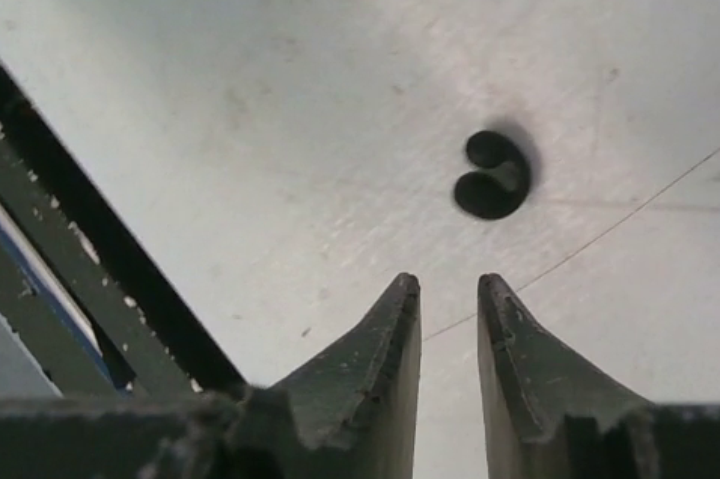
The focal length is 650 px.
- Tell me how wide the glossy black earbud seen at x=490, y=190 is. I need it in centimeters.
- Roughly 1.8 cm.
- Estimate the camera's range to the glossy black earbud seen at x=490, y=190. I need it in centimeters.
- Approximately 19.5 cm.
